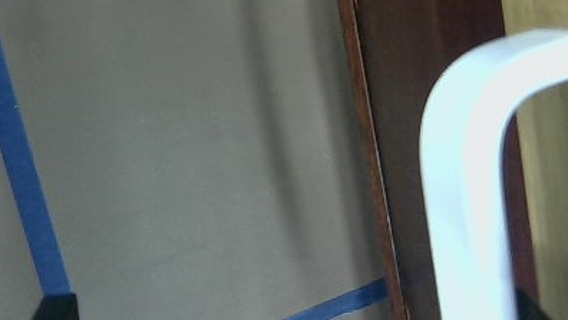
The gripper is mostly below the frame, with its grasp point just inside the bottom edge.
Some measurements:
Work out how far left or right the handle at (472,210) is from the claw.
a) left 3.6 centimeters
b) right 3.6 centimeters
b) right 3.6 centimeters
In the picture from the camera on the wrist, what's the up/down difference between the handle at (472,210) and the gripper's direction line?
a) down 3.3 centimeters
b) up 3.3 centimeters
b) up 3.3 centimeters
